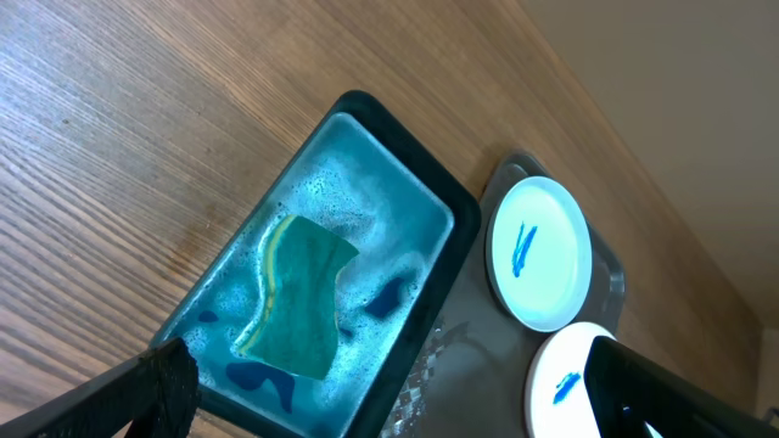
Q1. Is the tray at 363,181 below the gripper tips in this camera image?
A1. No.

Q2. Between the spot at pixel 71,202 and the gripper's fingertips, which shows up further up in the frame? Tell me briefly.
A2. The spot at pixel 71,202 is further up in the frame.

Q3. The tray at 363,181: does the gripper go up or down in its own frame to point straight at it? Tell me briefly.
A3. Shift down.

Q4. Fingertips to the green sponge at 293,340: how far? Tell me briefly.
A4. About 24.8 centimetres straight-line.

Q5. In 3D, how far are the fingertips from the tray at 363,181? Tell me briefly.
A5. 28.6 centimetres.

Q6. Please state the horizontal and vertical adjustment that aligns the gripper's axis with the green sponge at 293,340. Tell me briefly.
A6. It's 7.8 centimetres left and 15.7 centimetres down.

